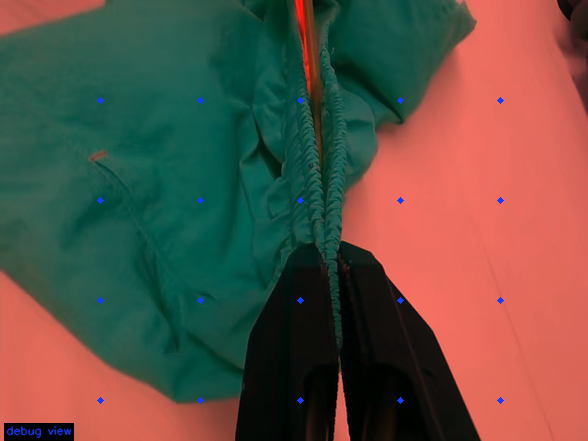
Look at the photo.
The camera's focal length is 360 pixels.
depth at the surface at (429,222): 30.4cm
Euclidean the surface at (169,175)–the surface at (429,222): 21.3cm
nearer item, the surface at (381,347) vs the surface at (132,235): the surface at (381,347)
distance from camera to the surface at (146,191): 18.4cm
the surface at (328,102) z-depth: 12.4cm
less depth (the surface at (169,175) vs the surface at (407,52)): the surface at (169,175)
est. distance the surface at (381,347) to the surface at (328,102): 8.8cm
